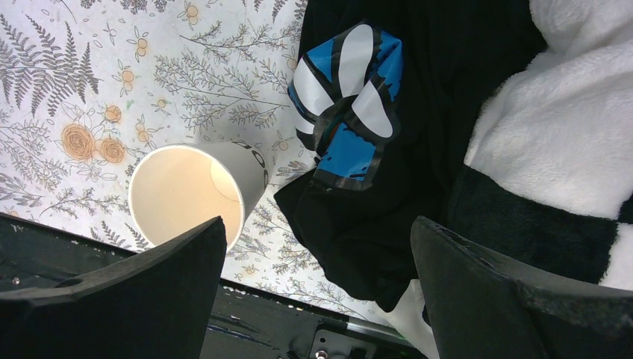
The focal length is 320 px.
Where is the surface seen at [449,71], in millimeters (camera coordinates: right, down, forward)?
(94, -81, 233)

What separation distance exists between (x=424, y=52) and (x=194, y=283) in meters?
0.211

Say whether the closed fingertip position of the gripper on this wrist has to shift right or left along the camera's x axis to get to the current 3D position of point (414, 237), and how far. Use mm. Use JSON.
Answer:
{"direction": "right", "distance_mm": 43}

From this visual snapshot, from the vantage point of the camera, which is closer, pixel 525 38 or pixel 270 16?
pixel 525 38

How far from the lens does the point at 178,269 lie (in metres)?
0.100

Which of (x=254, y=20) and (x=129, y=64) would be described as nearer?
(x=254, y=20)

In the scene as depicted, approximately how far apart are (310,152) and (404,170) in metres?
0.104

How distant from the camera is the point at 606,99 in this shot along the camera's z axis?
143mm

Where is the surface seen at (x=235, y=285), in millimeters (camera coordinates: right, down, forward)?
(-98, 118, 374)

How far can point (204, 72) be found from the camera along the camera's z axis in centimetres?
31.2

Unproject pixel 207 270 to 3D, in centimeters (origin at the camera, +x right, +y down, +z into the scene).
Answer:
(-4.3, 3.4, 12.4)

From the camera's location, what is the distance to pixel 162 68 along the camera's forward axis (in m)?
0.317

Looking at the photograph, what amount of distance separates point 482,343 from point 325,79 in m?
0.193

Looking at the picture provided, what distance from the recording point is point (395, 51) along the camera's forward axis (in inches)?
8.51

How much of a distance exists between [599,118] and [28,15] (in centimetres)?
47.5

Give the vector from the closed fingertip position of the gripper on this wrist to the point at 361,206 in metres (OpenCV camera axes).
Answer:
(0.033, -0.001, 0.099)

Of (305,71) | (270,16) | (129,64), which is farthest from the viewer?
(129,64)

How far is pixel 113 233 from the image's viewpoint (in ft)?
1.233

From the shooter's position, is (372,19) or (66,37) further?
(66,37)

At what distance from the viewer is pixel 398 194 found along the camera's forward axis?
0.255 m

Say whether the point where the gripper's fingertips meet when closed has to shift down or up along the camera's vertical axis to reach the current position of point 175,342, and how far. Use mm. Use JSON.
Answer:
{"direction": "down", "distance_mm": 30}

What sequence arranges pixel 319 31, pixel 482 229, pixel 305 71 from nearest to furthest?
pixel 482 229, pixel 305 71, pixel 319 31

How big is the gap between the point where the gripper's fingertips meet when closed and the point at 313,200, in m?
0.098

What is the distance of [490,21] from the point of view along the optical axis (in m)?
0.216

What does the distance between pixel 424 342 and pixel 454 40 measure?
0.278 meters

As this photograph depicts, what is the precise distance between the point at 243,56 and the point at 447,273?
0.892ft

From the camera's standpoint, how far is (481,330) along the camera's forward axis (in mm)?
84
